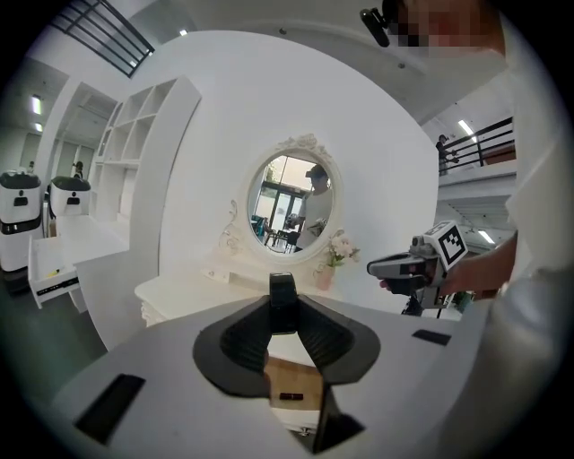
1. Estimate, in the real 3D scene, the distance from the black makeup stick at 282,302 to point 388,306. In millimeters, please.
1044 mm
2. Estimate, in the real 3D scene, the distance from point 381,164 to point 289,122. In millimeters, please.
601 mm
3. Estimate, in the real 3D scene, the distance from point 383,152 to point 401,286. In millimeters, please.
819 mm
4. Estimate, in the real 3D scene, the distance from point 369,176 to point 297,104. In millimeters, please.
622 mm
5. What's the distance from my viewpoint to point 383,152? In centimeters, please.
66.2 cm
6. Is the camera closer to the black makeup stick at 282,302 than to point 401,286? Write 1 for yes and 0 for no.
1
